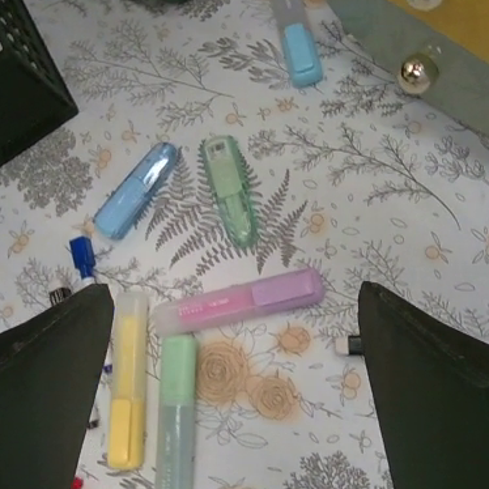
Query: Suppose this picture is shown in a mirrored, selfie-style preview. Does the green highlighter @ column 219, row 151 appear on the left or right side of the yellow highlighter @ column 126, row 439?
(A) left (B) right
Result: A
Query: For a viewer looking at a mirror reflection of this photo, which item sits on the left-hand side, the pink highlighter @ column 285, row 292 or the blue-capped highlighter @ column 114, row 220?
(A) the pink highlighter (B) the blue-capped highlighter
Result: A
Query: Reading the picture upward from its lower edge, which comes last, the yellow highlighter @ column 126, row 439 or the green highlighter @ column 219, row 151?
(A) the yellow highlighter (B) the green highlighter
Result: B
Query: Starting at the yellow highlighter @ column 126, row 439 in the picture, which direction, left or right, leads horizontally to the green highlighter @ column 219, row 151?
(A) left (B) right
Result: B
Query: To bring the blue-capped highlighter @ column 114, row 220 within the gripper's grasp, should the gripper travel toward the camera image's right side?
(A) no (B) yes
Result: A
